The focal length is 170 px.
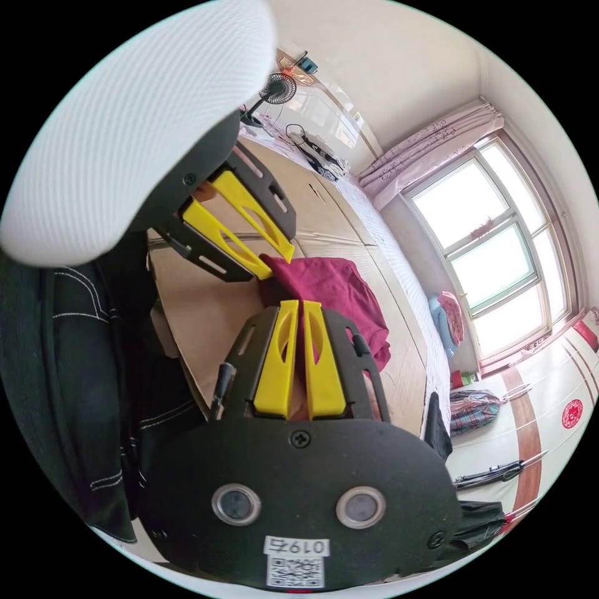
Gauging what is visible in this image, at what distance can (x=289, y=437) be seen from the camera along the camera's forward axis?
4.6 centimetres

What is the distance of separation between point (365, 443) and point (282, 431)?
2.7 centimetres

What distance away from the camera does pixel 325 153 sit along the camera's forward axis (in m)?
1.121

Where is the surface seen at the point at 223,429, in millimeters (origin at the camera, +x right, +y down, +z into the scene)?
(-24, 40, 46)

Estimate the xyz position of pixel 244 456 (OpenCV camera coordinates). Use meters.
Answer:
(-0.016, 0.045, 0.040)

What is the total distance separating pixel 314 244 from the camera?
51.2cm

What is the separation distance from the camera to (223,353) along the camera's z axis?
0.213 meters

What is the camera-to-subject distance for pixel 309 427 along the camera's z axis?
0.158ft

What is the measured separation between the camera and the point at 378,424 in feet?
0.154

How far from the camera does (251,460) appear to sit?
39 millimetres

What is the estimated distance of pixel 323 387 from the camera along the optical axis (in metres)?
0.068

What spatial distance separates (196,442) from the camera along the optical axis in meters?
0.041

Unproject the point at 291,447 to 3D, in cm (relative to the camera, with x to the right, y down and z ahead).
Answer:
(-0.2, 4.2, 4.3)
